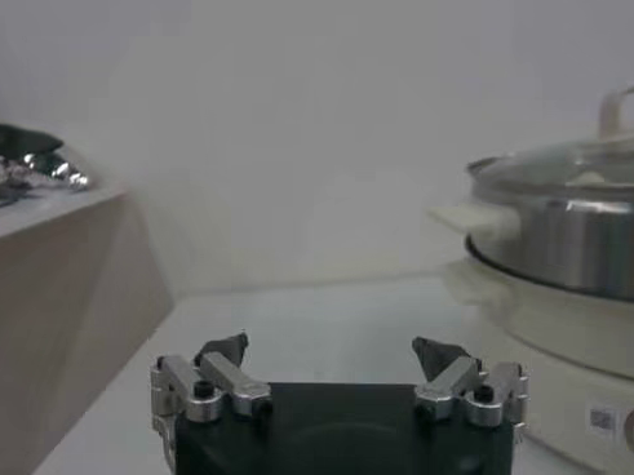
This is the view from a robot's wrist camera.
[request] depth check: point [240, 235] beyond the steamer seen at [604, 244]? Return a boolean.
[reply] true
